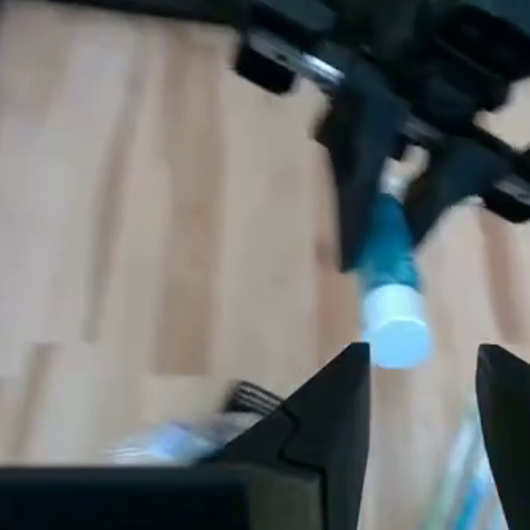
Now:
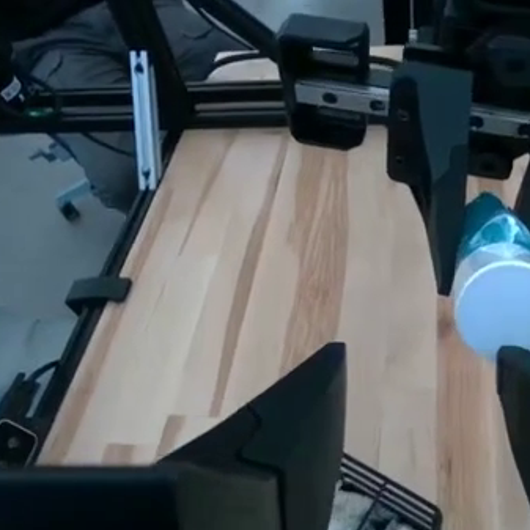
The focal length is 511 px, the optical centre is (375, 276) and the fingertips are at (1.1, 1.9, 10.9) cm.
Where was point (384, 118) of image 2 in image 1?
[323, 89]
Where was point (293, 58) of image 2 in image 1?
[258, 15]
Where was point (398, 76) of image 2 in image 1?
[352, 84]
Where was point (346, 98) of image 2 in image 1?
[297, 64]
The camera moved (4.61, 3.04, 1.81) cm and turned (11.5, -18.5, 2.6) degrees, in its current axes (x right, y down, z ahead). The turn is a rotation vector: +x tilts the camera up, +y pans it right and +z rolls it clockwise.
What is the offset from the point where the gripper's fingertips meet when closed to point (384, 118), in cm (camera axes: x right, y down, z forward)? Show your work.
In image 1: (323, 89)
Lens distortion: small
Corrected for the turn = (323, 89) rotated by (-11.5, 18.5, -2.6) degrees = (483, 196)
Disparity in x = 483 − 384 = 99 px
Pixels from centre = 483 − 375 = 108 px
Depth = (focal length × move right − pixels from centre × move ahead) / disparity = (511 × 4.61 − 108 × 1.81) / 99 = (2355.71 − 195.48) / 99 = 2160.23 / 99 = 21.8 cm
Right of the camera = (x − centre x) × depth / focal length = (384 − 375) × 21.8 / 511 = 0.4 cm
Down from the camera = (y − centre y) × depth / focal length = (118 − 276) × 21.8 / 511 = -6.7 cm
From the fingertips = (right, down, depth) − fingertips = (0.4, -6.7, 21.8) − (1.1, 1.9, 10.9) = (-0.7, -8.6, 10.9) cm
If I closed now, would that point be between the fingertips? no
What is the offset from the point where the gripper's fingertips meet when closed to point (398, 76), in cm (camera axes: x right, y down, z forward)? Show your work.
In image 1: (352, 84)
Lens distortion: small
Corrected for the turn = (352, 84) rotated by (-11.5, 18.5, -2.6) degrees = (512, 188)
Disparity in x = 512 − 398 = 114 px
Pixels from centre = 512 − 375 = 137 px
Depth = (focal length × move right − pixels from centre × move ahead) / disparity = (511 × 4.61 − 137 × 1.81) / 114 = (2355.71 − 247.97) / 114 = 2107.74 / 114 = 18.5 cm
Right of the camera = (x − centre x) × depth / focal length = (398 − 375) × 18.5 / 511 = 0.8 cm
Down from the camera = (y − centre y) × depth / focal length = (76 − 276) × 18.5 / 511 = -7.2 cm
From the fingertips = (right, down, depth) − fingertips = (0.8, -7.2, 18.5) − (1.1, 1.9, 10.9) = (-0.3, -9.1, 7.6) cm
If I closed now, would that point be between the fingertips? no
